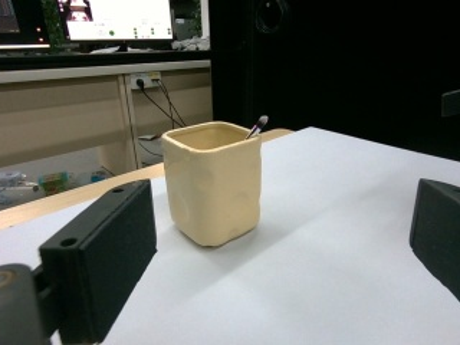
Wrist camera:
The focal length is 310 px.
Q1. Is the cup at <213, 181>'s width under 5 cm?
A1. nope

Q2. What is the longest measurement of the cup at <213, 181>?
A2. roughly 13.8 cm

